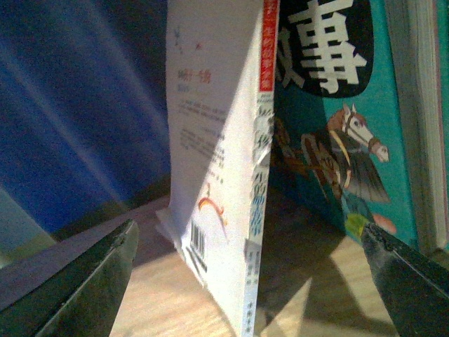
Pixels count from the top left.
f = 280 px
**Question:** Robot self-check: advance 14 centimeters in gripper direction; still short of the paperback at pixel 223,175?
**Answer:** No

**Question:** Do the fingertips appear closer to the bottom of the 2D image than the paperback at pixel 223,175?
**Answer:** Yes

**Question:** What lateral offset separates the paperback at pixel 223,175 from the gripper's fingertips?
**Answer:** 0.9 centimeters to the left

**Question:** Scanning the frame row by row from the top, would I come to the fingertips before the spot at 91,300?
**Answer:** Yes

